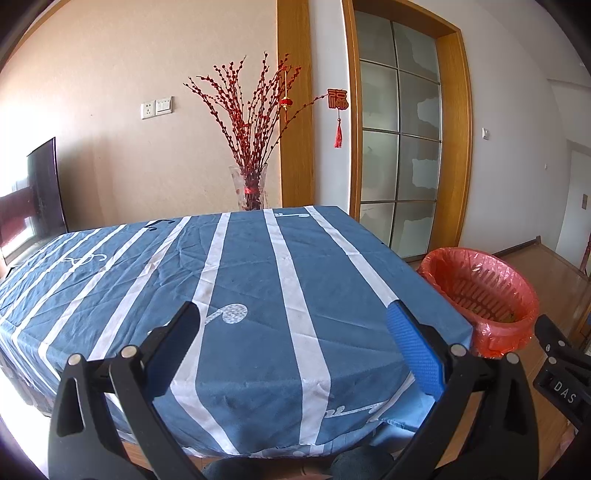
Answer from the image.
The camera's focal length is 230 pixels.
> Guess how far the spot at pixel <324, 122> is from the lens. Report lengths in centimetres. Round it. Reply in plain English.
Maybe 98 centimetres.
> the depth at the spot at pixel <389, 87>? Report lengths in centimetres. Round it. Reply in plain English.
Around 119 centimetres.
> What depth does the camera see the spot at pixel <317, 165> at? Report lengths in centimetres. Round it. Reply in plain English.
Roughly 106 centimetres.
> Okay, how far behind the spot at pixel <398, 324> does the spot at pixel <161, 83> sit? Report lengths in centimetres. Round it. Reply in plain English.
About 65 centimetres further away.
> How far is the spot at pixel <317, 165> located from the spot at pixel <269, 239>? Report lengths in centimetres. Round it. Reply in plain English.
70 centimetres or so.
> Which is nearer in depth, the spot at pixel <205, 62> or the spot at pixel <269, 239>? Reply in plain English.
The spot at pixel <269, 239>.
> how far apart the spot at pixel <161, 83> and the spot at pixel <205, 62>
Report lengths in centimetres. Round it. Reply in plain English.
23 centimetres or so.
